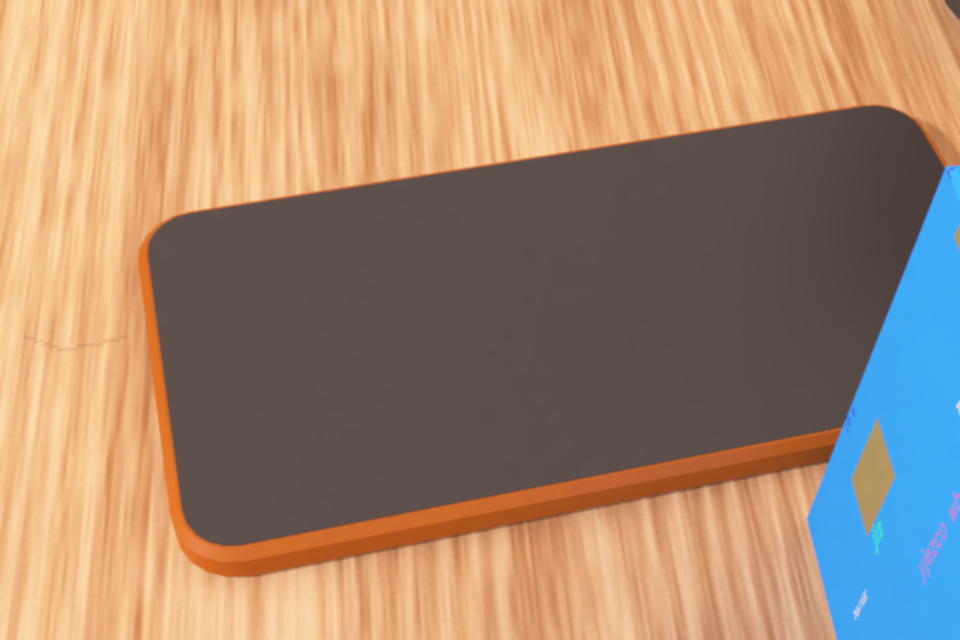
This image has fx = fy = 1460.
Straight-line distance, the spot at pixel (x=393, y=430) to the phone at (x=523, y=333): 30 mm.
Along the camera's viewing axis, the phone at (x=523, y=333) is 256 mm out.
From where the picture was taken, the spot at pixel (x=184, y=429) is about 242 mm away.
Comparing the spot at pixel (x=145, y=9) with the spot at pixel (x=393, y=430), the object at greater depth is the spot at pixel (x=145, y=9).
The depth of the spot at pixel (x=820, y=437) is 245 mm.
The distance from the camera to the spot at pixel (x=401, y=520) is 233 mm.
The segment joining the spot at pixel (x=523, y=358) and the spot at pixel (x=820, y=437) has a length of 52 mm.
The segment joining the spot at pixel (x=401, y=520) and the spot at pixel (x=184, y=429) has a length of 40 mm.
